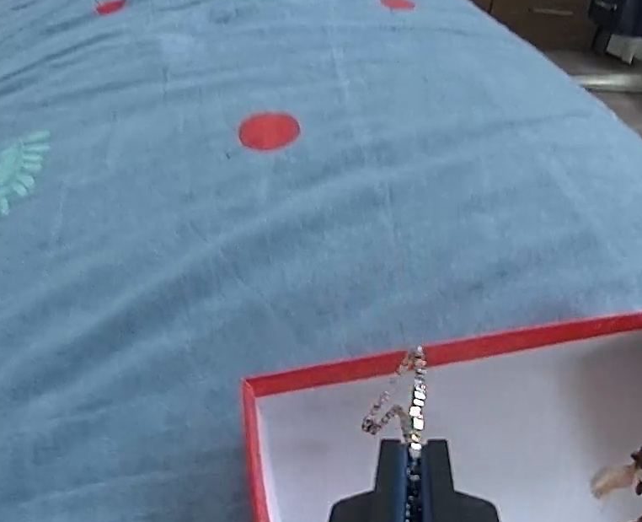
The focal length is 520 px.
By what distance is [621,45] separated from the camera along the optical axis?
146.8 cm

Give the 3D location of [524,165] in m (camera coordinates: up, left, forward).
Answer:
(0.067, -0.135, 0.328)

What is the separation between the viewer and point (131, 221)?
302 mm

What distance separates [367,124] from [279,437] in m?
0.235

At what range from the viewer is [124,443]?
0.210m

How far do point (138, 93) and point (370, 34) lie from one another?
0.743 ft

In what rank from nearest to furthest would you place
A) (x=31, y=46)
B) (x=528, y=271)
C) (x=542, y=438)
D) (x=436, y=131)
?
(x=542, y=438) → (x=528, y=271) → (x=436, y=131) → (x=31, y=46)

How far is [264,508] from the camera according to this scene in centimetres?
16.6

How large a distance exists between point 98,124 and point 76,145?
0.095 ft

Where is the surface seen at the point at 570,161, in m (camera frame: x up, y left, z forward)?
(0.075, -0.175, 0.335)

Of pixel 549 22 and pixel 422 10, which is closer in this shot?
pixel 422 10

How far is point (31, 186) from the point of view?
331 mm

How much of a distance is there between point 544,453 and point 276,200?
0.666 ft

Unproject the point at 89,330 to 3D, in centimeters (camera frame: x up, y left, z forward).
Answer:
(-3.2, 12.1, 24.8)

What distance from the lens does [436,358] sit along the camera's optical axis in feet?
0.661

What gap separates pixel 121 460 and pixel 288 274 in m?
0.125

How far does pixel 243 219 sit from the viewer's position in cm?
29.8

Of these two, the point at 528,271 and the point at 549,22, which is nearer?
the point at 528,271

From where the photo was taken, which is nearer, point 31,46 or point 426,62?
point 426,62

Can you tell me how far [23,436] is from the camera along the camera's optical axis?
20.8 cm

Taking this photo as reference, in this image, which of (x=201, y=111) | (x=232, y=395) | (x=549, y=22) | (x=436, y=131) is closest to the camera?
(x=232, y=395)

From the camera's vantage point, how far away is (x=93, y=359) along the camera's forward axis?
0.238m

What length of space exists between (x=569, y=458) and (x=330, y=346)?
122mm
